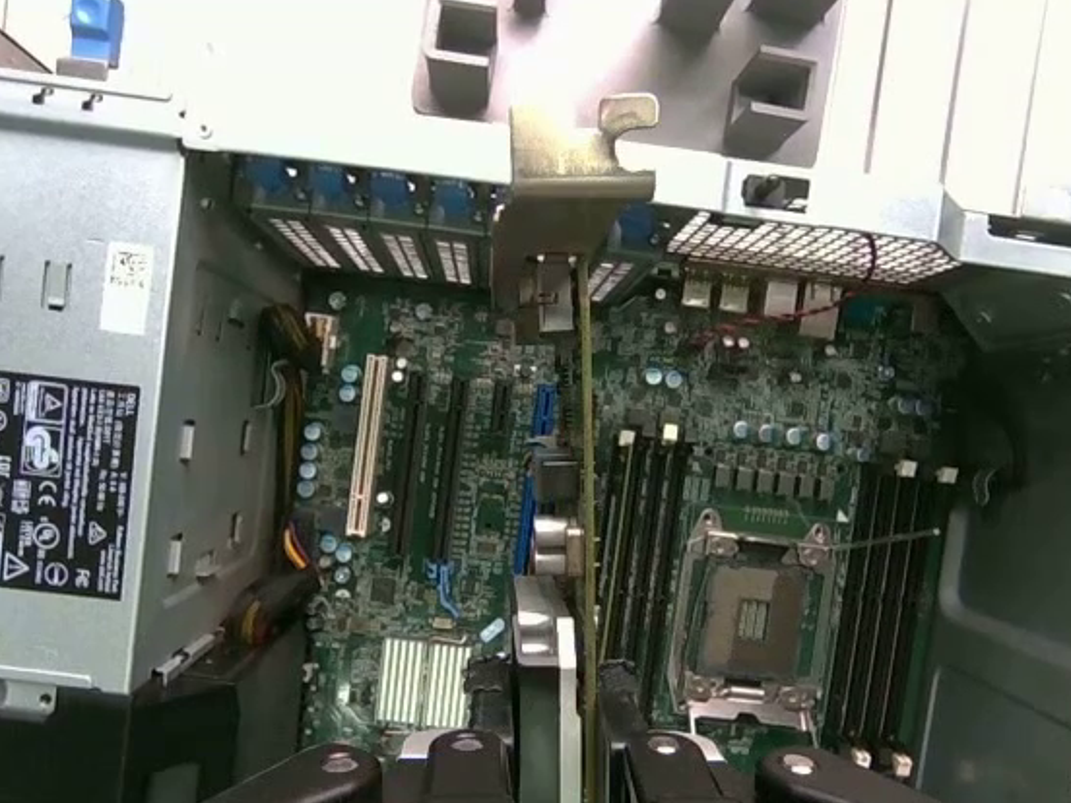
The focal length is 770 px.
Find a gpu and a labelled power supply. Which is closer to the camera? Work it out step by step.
Gpu: pixel (544, 699), depth ≈ 13.7 cm
Labelled power supply: pixel (51, 388), depth ≈ 22.4 cm
Depths: 13.7 < 22.4
Answer: gpu
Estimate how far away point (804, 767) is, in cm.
10.3
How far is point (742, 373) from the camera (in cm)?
37.2
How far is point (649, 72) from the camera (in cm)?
38.4
